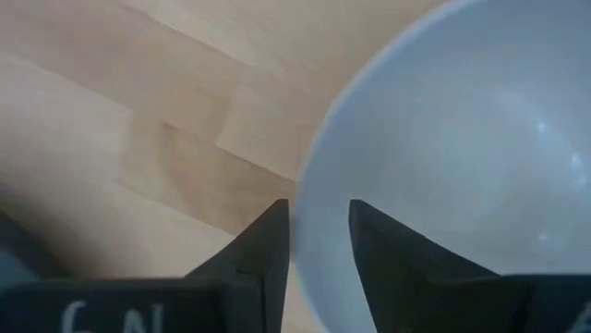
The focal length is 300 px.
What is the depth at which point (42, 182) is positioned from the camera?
185 mm

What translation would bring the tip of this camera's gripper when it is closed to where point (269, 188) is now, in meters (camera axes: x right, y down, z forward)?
(-0.026, -0.005, 0.068)

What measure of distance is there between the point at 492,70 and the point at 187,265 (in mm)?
206

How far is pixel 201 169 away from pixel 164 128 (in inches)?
1.23

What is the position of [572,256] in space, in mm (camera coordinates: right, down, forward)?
(149, 49, 160)

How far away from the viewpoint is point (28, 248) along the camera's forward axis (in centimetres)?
18.3

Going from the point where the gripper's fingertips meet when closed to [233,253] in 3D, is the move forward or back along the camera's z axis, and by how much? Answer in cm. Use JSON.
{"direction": "back", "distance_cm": 4.4}

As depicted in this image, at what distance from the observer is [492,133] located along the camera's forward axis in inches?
5.96

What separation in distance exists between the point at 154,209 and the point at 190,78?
0.084 metres

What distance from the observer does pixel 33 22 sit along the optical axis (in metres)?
0.157

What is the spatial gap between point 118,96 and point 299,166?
4.28 inches

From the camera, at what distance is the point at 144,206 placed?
18.6cm

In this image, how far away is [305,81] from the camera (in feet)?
0.519

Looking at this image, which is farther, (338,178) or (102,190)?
(102,190)

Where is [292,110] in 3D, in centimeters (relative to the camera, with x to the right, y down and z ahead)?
(-0.2, -3.0, 16.3)

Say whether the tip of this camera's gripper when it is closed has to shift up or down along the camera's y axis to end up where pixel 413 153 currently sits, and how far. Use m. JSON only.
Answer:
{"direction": "up", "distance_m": 0.025}

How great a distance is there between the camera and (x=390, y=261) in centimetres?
7.3

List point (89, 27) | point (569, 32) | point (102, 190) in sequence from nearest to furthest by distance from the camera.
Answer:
point (569, 32) < point (89, 27) < point (102, 190)

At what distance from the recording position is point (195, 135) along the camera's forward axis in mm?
170

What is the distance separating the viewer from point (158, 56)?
0.520 feet

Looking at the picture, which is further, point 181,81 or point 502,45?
point 181,81

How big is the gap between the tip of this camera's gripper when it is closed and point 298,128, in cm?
6.9

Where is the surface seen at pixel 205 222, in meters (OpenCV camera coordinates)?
(-0.056, 0.036, 0.186)

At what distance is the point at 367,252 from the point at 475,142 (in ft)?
0.342

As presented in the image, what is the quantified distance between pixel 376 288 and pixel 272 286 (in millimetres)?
31

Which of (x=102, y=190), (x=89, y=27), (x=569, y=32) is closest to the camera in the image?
(x=569, y=32)

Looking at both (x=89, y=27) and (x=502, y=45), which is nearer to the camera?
(x=502, y=45)
